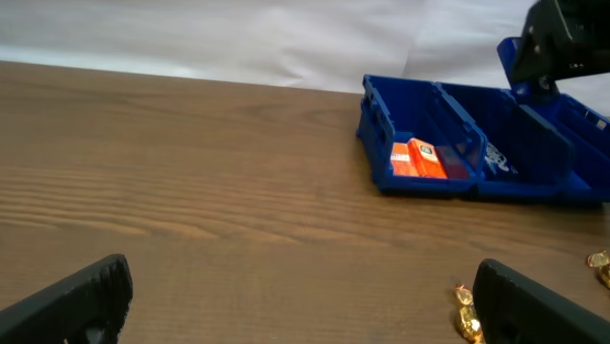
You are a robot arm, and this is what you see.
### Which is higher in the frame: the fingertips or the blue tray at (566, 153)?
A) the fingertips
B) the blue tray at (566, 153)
B)

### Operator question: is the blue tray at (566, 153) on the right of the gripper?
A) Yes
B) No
A)

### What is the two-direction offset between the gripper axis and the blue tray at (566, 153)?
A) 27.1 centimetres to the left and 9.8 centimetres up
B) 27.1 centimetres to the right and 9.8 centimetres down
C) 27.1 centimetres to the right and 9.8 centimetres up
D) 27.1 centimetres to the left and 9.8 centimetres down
B)

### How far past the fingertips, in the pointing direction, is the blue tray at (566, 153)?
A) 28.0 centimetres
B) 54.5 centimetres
A)

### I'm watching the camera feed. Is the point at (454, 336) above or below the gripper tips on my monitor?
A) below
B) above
A)

